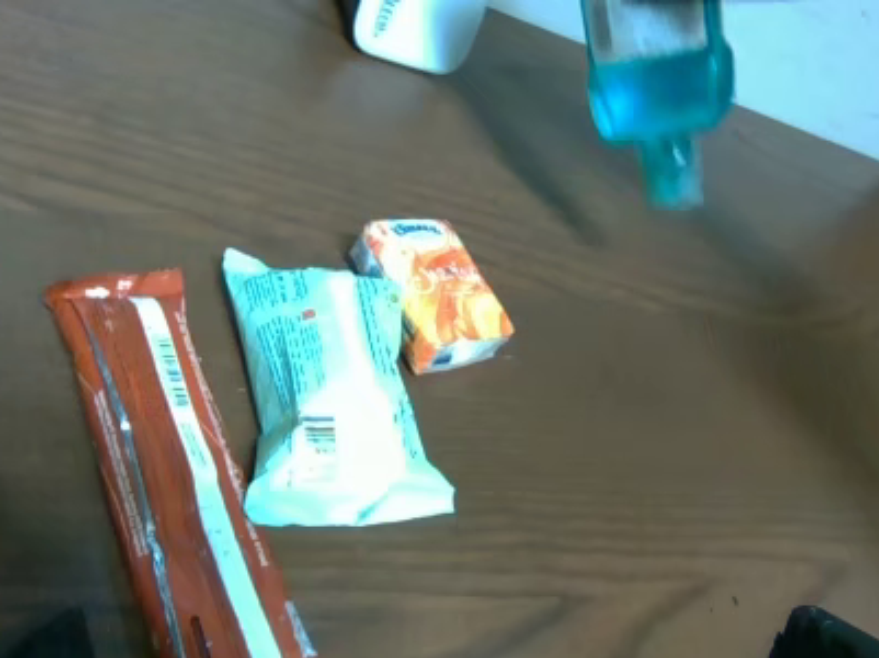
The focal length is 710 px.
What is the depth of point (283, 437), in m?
0.246
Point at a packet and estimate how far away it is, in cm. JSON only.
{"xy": [347, 474], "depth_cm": 24.9}
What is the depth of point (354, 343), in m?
0.271
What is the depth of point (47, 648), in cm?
8.5
